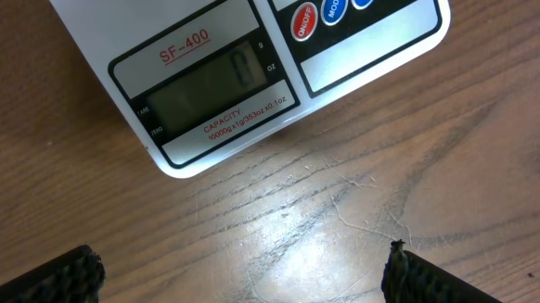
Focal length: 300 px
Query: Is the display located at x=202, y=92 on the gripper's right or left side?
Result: The display located at x=202, y=92? left.
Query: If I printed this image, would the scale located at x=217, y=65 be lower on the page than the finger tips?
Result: Nope.
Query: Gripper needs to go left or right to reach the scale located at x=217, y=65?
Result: Should be left.
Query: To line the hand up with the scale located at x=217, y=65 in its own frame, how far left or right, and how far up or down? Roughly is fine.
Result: Move the gripper 1 cm left and 5 cm up.
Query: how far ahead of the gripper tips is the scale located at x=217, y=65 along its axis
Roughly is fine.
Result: 7 cm ahead.
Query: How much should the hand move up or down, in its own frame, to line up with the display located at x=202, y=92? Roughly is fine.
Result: It's 4 cm up in the gripper's frame.
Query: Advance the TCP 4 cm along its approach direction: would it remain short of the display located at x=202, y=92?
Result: yep
